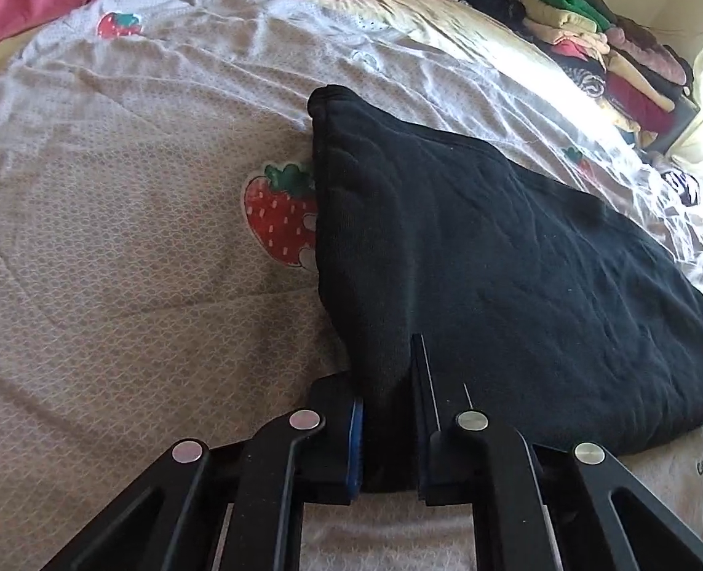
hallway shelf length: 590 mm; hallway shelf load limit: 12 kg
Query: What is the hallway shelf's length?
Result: The hallway shelf is 590 mm long.
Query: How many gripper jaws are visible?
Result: There are two gripper jaws visible.
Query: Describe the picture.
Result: A two-jawed gripper holds the edge of a folded black cloth on a pale sheet printed with strawberries, with a pile of folded clothes in the background.
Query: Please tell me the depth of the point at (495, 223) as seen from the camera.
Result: 8.4 in
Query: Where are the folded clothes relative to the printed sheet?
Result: The folded clothes are stacked at the far right edge of the sheet.
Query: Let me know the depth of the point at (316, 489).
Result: 2.7 in
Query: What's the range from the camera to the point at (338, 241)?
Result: 5.6 in
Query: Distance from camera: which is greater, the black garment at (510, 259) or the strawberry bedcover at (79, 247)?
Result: the black garment
